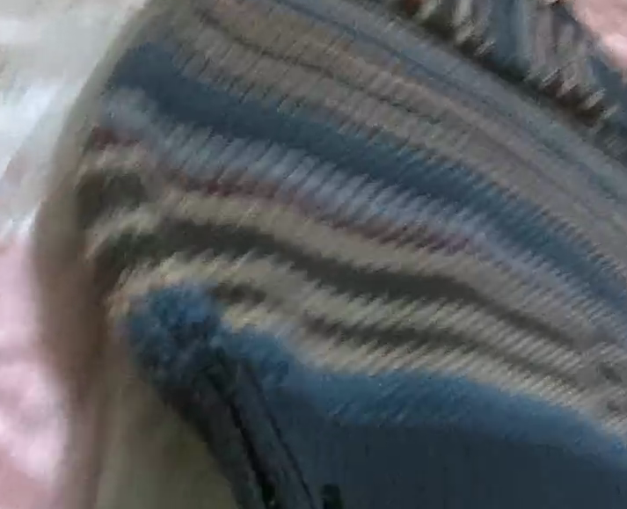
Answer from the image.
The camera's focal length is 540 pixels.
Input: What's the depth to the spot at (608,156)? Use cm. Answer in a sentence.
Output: The camera sees the spot at (608,156) at a depth of 36.7 centimetres.
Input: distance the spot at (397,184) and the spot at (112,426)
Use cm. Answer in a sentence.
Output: Going straight from the spot at (397,184) to the spot at (112,426) covers 15.8 centimetres.
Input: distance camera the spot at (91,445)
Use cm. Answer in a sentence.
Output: From the viewpoint of this photo, the spot at (91,445) is 13.0 centimetres away.
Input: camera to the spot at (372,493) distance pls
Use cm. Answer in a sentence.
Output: The spot at (372,493) is at a depth of 16.1 centimetres.
